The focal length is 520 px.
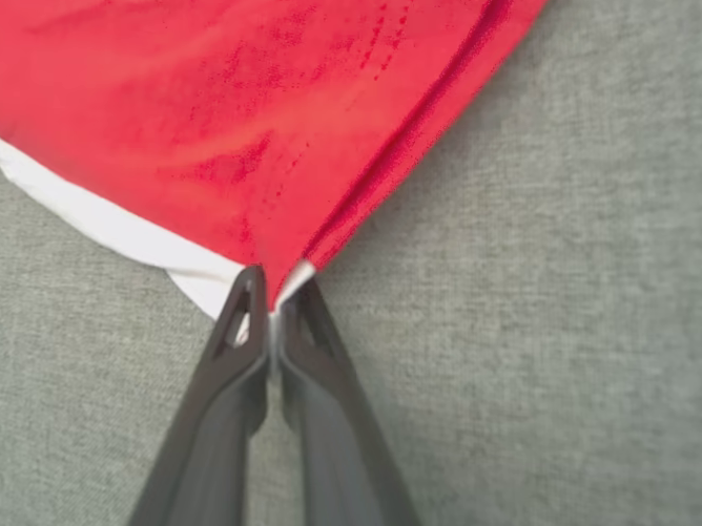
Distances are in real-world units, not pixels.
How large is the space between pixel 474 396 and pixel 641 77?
0.055 meters

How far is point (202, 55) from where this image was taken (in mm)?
112

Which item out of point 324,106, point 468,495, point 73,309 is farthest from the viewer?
point 73,309

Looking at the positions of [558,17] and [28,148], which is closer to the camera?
[558,17]

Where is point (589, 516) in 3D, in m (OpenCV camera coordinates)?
(0.031, 0.034, 0.077)

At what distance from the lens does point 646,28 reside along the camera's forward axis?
0.088 meters

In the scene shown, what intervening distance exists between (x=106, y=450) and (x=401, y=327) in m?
0.074

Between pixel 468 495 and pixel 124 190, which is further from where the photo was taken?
pixel 124 190

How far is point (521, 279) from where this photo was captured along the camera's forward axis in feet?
0.280

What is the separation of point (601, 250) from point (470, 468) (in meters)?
0.037

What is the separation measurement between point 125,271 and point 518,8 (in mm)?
98

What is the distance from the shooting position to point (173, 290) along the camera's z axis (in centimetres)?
11.3

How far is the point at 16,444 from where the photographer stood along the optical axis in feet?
0.411

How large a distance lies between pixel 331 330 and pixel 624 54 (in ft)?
0.208

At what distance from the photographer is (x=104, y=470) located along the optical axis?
0.112 meters

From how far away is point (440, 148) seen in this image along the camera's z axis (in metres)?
0.096

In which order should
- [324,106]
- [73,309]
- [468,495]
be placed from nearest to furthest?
[468,495] < [324,106] < [73,309]

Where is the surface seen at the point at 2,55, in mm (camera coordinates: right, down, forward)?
(-109, -66, 144)

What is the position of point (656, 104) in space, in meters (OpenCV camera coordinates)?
(0.045, -0.024, 0.085)

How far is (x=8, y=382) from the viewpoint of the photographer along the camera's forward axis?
0.130m

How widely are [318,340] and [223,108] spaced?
5.8 cm

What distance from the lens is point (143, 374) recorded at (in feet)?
0.364

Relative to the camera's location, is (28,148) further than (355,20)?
Yes
